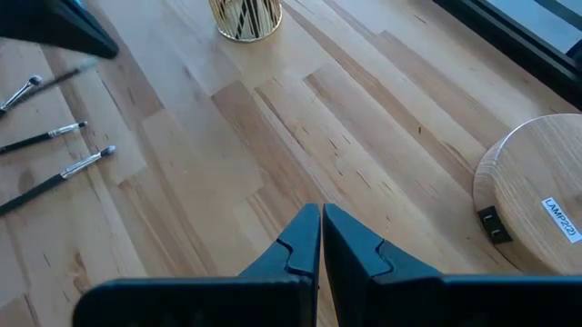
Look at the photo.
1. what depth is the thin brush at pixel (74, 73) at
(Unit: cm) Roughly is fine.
~34 cm.
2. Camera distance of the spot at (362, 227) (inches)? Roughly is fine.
~3 in.
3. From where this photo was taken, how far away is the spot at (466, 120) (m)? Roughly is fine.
~0.28 m.
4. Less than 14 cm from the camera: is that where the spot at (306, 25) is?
No.
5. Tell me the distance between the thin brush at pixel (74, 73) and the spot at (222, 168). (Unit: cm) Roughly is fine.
~22 cm.
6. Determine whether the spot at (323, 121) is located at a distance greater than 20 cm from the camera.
Yes.
